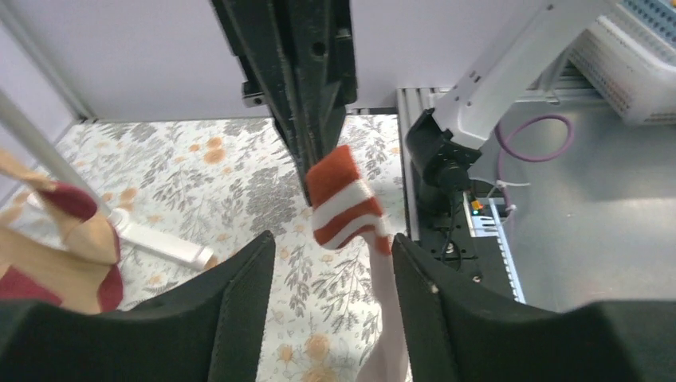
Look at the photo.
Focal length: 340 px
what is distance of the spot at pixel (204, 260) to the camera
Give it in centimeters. ~47.5 centimeters
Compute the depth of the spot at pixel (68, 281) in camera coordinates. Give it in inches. ~13.0 inches
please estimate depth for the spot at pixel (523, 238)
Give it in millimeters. ~477 millimeters
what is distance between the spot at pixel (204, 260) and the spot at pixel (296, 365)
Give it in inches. ~7.6 inches
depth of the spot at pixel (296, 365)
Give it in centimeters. ~39.5 centimeters
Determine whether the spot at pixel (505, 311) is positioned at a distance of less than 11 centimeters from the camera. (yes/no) yes
